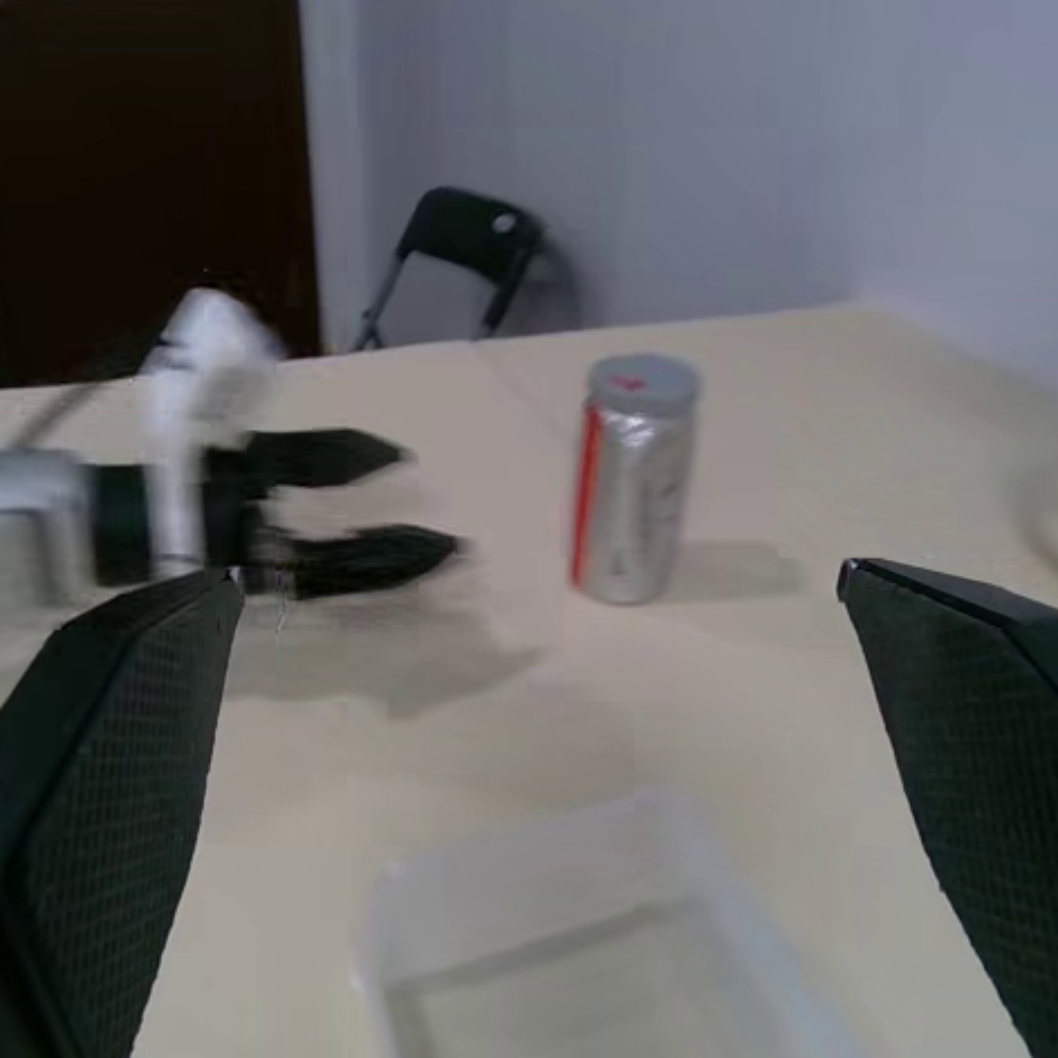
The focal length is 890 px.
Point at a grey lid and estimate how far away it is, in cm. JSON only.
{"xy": [657, 386], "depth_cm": 40.3}
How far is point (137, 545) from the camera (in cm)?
32.7
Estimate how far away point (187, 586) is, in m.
0.090
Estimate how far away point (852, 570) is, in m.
0.102
